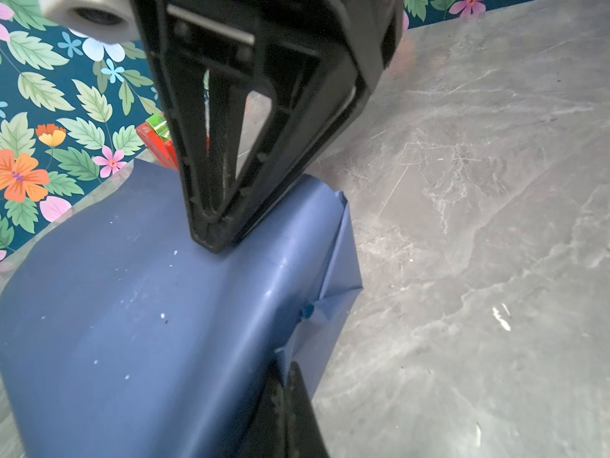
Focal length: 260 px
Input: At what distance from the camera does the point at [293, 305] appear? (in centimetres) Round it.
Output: approx. 9 centimetres
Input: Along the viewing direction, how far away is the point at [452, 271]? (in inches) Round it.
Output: approx. 6 inches
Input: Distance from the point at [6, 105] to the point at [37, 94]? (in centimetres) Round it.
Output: approx. 4 centimetres
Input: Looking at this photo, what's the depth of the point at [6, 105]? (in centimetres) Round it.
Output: approx. 37 centimetres
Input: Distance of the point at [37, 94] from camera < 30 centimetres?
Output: nope
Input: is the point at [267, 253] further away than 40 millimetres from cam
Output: yep
